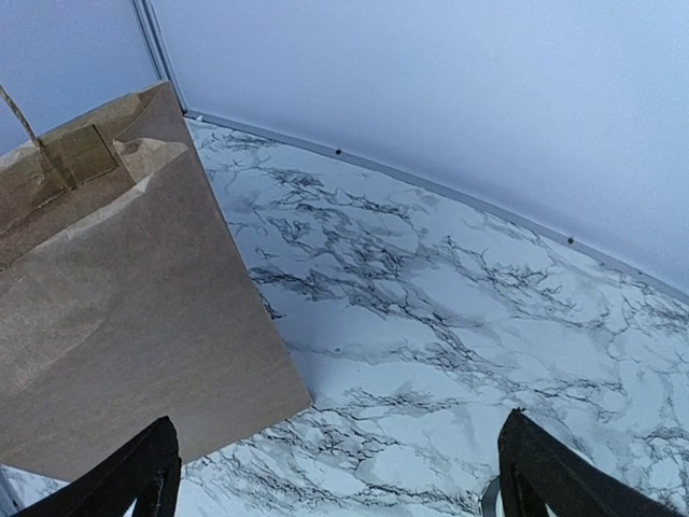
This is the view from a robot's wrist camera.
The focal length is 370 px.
> Of the spot at (537, 303) and the spot at (605, 430), which has the smaller depth? Answer in a sentence.
The nearer one is the spot at (605, 430).
> Identify whichever of the spot at (162, 175) and the spot at (86, 340) lies farther from the camera. Tell me briefly.
The spot at (86, 340), by depth.
> hey which is further back, the spot at (408, 444) or the spot at (149, 19)
Answer in a sentence.
The spot at (149, 19) is further.
> I'm wondering how far the spot at (162, 175) is from the spot at (605, 430). In m, please. Tell me briefly.
approx 0.471 m
> What's the as-the-crow-flies distance from the spot at (645, 133) to the spot at (537, 303)? In m, please. Tell me briefly.
Somewhere around 0.254 m.
> How far is the spot at (645, 133) from where the picture was taken? In m, please. Tell me briefly.
About 0.316 m.
